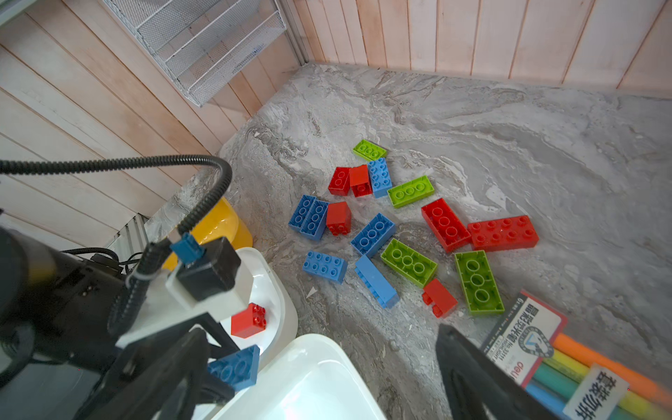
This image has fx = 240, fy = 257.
Prompt: Where does the striped pack located at (523, 338) sit laterally compared with the fingertips? Give it in cm.
Response: Right by 20.2 cm.

Prompt: Compute the distance along the gripper's forward axis from the finger tips to the striped pack located at (523, 338). Give it in cm.
Response: 8.7 cm.

